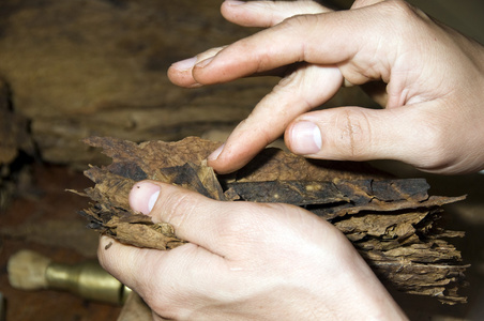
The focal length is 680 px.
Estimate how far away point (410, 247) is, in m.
0.306
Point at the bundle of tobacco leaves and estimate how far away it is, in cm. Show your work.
Position in the image: (291, 182)
Endpoints: (89, 169), (462, 233)
Apparent span = √((462 - 89)² + (233 - 169)²) = 378 px
Physical span ≈ 17.0 cm
Depth = focal length × physical span / apparent span = 680 × 17.0 / 378 = 30.6 cm
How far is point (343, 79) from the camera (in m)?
0.330
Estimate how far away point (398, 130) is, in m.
0.293
